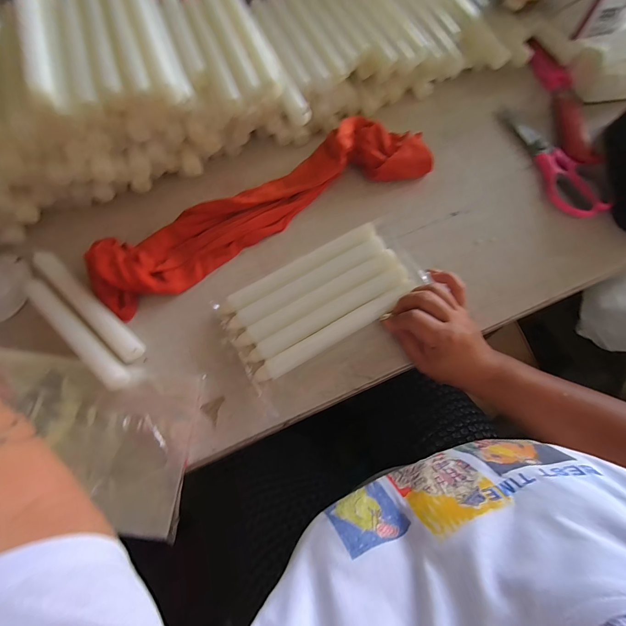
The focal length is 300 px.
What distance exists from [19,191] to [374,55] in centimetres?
47.4

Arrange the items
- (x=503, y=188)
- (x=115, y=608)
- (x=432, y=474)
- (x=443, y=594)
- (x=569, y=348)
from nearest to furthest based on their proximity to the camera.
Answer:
1. (x=115, y=608)
2. (x=443, y=594)
3. (x=432, y=474)
4. (x=503, y=188)
5. (x=569, y=348)

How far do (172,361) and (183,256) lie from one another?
0.421ft

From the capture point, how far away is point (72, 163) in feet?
1.11

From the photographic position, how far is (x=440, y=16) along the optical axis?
438 millimetres

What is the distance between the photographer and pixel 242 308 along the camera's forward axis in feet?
1.11

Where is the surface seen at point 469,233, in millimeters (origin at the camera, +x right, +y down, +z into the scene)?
(201, -102, 384)

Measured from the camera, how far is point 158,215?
0.40 metres

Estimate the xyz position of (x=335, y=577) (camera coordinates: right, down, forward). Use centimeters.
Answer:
(1.5, 17.4, 19.7)

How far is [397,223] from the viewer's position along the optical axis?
1.283 feet

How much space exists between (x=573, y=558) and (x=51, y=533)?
274mm

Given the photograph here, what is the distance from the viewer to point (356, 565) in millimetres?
201

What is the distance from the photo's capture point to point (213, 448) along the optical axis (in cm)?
31.0

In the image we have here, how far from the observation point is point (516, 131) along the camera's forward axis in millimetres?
435

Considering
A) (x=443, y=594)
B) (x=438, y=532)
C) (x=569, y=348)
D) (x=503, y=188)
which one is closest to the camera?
(x=443, y=594)

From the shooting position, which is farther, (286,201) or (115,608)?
(286,201)

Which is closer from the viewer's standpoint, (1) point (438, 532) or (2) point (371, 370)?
(1) point (438, 532)

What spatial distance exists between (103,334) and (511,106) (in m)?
0.64

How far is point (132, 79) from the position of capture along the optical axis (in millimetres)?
296

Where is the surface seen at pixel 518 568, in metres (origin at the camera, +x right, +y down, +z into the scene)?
(0.109, 0.135, 0.158)

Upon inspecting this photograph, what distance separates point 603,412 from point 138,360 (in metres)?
0.48

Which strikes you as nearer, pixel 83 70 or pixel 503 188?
pixel 83 70

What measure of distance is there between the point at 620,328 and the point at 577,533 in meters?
0.40
